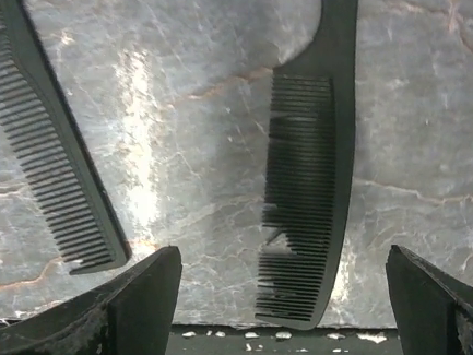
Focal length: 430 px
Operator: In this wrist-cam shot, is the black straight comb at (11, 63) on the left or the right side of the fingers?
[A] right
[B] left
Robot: B
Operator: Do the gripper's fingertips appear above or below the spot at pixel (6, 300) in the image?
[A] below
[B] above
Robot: B
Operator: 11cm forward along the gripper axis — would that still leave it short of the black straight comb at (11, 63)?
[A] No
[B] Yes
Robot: A
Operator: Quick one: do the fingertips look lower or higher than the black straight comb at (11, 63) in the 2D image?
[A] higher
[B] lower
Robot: B
